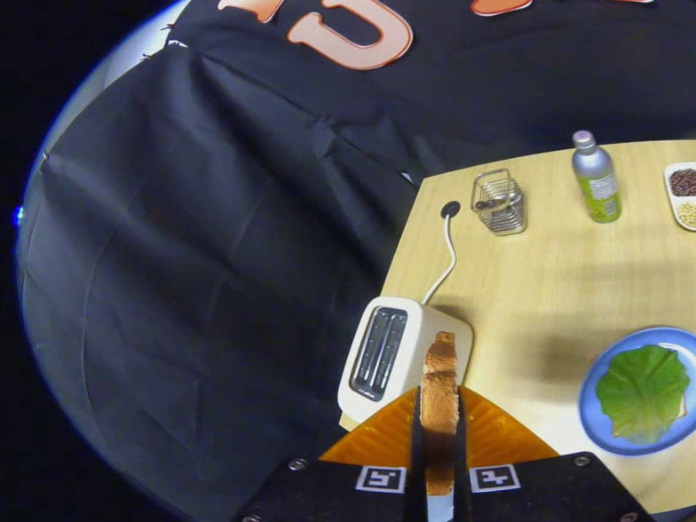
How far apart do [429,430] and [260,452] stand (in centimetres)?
85.0

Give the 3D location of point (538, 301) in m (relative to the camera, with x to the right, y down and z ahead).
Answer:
(0.303, 0.076, 0.393)

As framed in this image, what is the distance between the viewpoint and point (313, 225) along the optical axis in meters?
1.006

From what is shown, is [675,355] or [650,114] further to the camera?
[650,114]

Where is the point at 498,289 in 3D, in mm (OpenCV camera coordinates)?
(266, 60, 468)

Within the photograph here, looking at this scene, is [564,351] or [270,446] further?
[270,446]

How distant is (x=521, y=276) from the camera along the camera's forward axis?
0.441 metres

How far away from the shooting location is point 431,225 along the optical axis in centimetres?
71.5

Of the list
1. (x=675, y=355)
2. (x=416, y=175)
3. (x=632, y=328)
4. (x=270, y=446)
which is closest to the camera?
(x=675, y=355)

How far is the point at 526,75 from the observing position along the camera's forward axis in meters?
0.406

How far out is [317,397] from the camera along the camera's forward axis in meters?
0.809

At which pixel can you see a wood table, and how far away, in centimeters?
[573,295], 34.5 centimeters

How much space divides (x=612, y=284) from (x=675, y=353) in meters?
0.166

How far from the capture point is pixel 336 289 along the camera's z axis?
39.30 inches

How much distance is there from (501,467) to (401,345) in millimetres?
318

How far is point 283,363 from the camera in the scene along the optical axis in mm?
789

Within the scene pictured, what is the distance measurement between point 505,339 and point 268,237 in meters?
0.723

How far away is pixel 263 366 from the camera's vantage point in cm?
75.1
